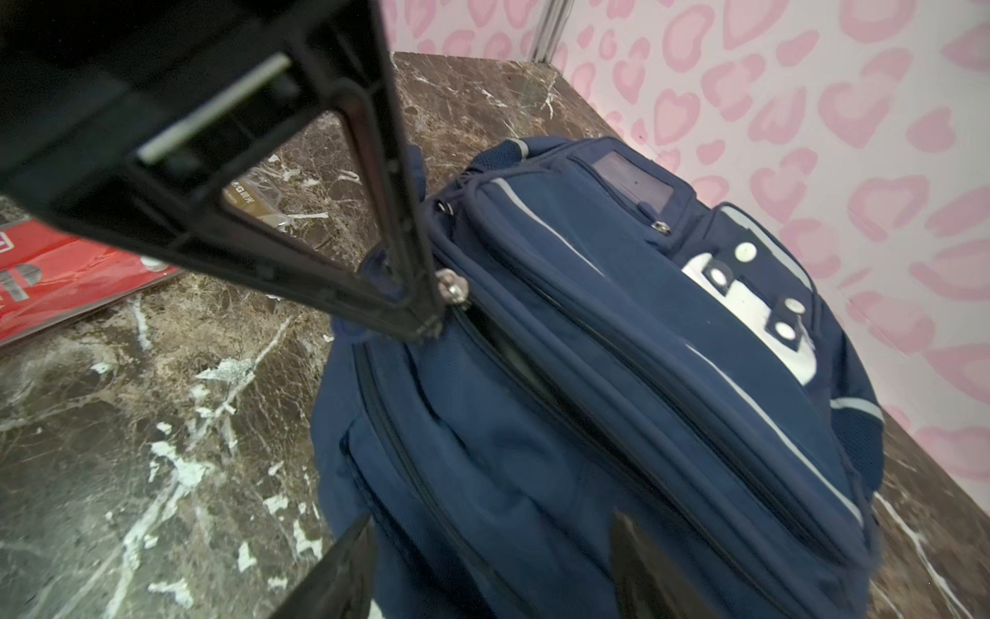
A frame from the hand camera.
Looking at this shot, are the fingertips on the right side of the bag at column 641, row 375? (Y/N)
N
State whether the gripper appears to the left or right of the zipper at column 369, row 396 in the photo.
right
